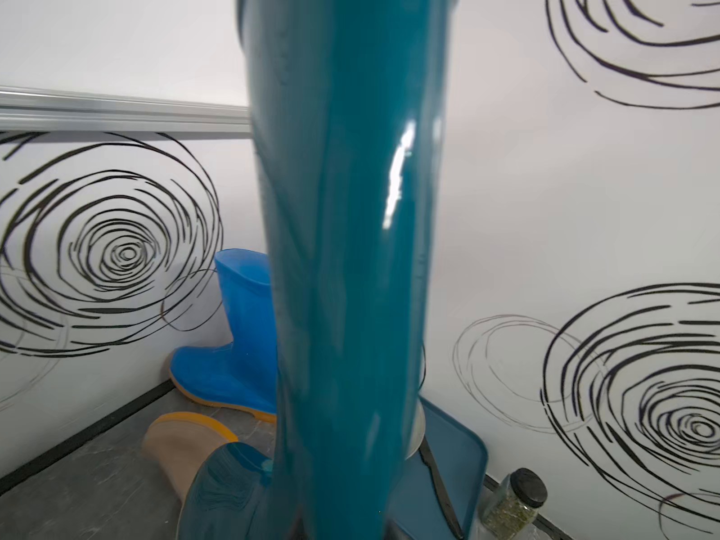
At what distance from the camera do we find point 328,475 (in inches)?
2.87

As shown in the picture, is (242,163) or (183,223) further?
(242,163)

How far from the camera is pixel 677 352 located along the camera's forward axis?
376mm

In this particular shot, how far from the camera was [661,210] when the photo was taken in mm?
348

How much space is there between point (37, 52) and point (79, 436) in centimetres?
47.3

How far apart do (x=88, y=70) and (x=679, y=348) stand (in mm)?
710

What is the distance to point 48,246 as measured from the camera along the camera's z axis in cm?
33.0

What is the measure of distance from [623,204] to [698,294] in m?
0.118

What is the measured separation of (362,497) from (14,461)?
0.595 m

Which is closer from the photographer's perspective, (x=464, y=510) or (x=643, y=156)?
(x=643, y=156)

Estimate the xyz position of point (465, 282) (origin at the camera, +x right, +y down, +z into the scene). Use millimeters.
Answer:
(169, 19, 497)

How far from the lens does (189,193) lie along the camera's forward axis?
0.443 m

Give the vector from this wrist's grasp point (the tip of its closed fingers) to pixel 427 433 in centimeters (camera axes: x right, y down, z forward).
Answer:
(12.7, 22.9, 46.4)

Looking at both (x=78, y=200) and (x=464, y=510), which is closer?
(x=78, y=200)

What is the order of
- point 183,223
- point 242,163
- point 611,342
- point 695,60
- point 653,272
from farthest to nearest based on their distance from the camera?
point 242,163
point 183,223
point 611,342
point 653,272
point 695,60

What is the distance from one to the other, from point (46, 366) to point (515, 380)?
678 millimetres

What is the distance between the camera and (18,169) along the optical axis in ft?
0.934

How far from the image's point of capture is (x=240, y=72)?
0.427 meters

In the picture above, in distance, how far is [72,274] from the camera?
0.359 metres

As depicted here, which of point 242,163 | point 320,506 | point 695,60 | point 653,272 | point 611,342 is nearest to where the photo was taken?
point 320,506

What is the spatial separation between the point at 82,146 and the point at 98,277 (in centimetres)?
16.1

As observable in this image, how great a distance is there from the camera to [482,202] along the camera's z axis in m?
0.448

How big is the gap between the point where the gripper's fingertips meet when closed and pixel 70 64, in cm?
41.2

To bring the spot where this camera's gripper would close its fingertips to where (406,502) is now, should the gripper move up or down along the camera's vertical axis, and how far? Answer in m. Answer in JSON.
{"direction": "down", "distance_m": 0.277}

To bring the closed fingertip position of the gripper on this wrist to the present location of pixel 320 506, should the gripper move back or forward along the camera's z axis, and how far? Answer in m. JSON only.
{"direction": "back", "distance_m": 0.031}

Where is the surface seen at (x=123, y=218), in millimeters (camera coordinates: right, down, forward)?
(-314, -63, 383)

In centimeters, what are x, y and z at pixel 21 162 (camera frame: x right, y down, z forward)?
(-34.1, -10.1, 28.5)
